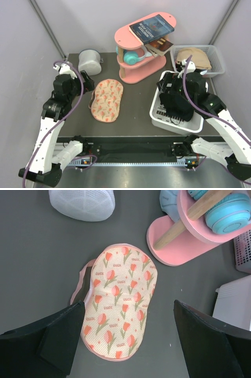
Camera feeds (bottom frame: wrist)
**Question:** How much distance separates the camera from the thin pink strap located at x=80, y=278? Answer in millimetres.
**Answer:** Roughly 425 mm.

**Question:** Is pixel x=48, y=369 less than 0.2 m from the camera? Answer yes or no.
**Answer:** Yes

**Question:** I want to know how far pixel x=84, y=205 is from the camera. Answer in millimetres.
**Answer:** The camera is 377 mm from pixel x=84, y=205.

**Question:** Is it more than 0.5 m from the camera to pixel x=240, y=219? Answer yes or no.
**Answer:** No

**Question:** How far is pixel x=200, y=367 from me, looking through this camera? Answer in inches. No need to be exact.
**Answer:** Approximately 4 in.

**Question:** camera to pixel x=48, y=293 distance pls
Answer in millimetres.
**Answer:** 394 mm or so.

